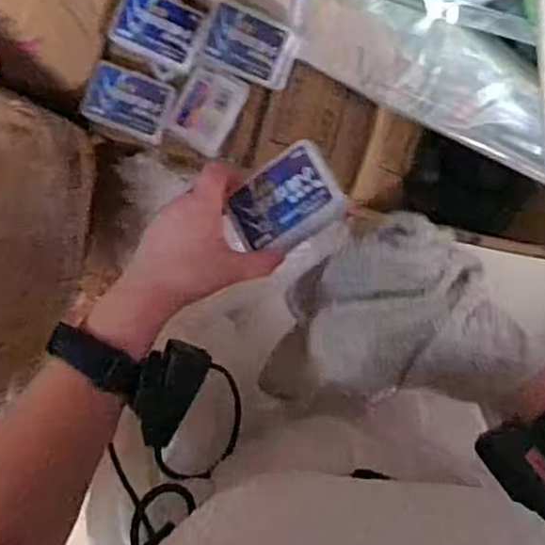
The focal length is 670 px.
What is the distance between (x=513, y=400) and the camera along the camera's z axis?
0.451 m

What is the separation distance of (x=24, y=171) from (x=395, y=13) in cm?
43.0

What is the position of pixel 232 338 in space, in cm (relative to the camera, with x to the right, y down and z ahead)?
(-5.3, 8.9, 90.4)

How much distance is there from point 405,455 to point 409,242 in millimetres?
142

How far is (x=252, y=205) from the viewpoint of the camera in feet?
1.740

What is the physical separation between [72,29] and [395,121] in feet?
1.246

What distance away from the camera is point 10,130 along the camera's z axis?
1.698ft

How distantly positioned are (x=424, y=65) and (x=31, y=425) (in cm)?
56.8

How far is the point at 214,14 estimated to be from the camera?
27.58 inches

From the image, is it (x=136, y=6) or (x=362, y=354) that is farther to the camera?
(x=136, y=6)

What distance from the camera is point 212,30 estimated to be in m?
0.701

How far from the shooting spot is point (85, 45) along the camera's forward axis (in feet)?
2.165

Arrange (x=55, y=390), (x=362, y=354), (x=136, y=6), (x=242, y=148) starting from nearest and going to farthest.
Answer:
(x=55, y=390), (x=362, y=354), (x=136, y=6), (x=242, y=148)

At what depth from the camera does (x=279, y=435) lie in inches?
19.89

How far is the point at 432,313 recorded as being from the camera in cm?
45.3

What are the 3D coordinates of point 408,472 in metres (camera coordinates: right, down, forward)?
(0.088, 0.129, 0.430)

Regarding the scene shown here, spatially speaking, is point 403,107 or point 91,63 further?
point 403,107

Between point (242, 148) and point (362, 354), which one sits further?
point (242, 148)

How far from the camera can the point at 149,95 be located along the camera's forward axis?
2.393 ft

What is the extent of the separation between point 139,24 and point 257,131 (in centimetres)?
16.9

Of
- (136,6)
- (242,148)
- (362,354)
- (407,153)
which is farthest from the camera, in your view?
(407,153)

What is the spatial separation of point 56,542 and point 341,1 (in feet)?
1.983

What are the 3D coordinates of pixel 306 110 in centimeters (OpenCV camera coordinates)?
(3.9, -18.7, 78.1)
